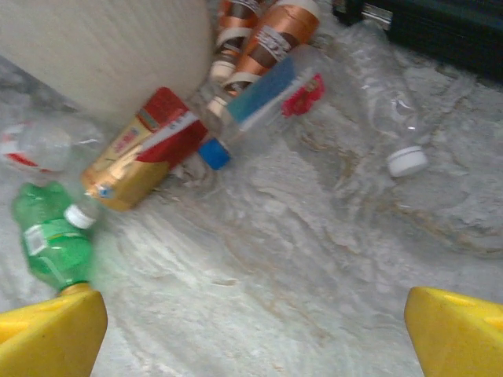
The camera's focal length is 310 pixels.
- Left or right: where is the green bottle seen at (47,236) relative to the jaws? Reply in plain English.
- Measured against the claw, the green bottle seen at (47,236) lies left.
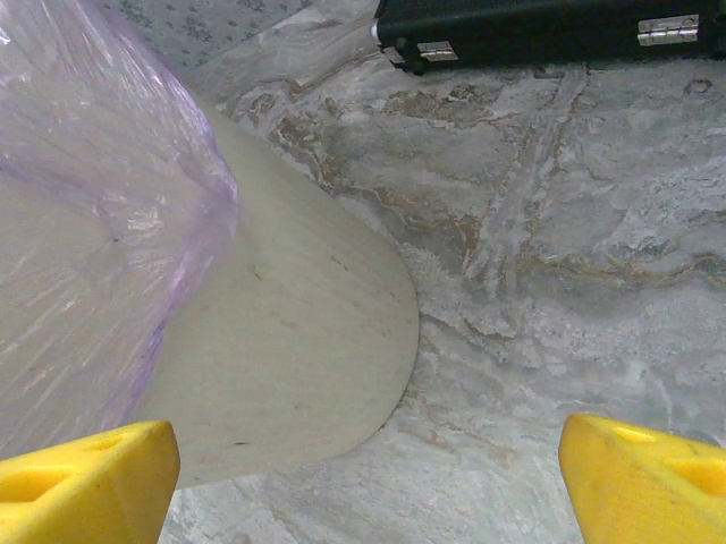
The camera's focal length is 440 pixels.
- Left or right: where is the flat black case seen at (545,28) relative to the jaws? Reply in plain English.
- Measured against the claw, the flat black case seen at (545,28) lies right.
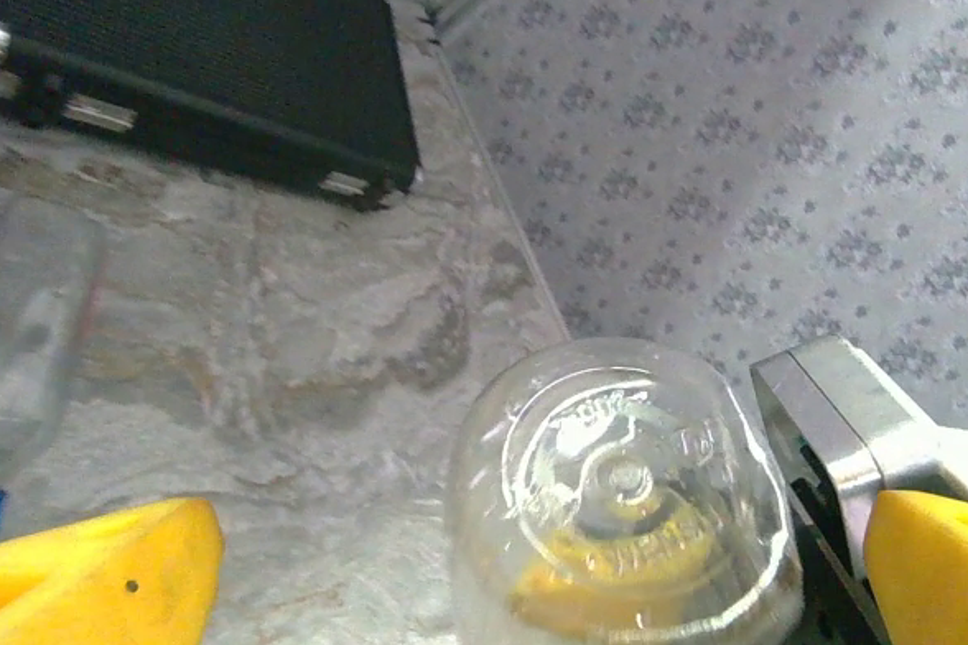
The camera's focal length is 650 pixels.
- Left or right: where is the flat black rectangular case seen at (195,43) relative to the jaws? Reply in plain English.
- Measured against the claw, the flat black rectangular case seen at (195,43) lies left.
